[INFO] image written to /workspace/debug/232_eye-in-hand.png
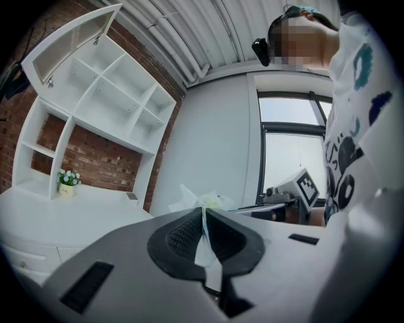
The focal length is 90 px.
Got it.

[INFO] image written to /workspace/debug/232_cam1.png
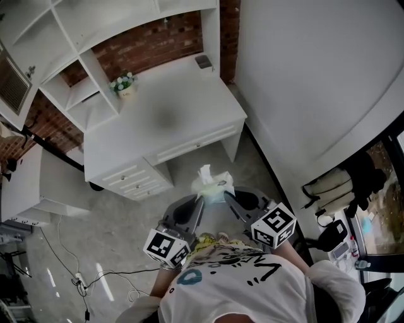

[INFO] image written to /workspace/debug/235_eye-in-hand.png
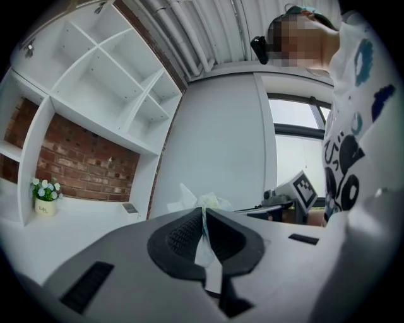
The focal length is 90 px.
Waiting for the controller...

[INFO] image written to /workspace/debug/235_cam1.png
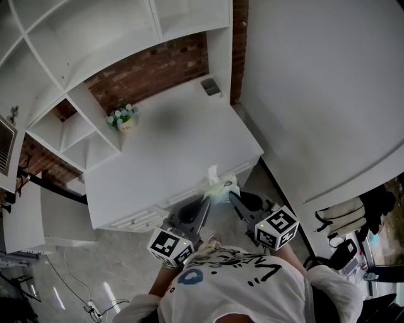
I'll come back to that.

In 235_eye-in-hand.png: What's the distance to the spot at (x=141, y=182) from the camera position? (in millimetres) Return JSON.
{"answer_mm": 653}
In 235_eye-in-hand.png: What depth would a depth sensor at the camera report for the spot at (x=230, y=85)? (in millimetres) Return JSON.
{"answer_mm": 1075}
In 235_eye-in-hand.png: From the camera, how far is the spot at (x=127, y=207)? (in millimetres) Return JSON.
{"answer_mm": 565}
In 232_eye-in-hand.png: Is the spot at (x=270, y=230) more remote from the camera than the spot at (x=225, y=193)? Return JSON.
{"answer": false}
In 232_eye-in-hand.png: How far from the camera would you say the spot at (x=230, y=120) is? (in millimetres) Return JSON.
{"answer_mm": 953}
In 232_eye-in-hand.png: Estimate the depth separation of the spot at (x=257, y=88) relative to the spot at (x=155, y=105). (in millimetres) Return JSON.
{"answer_mm": 166}
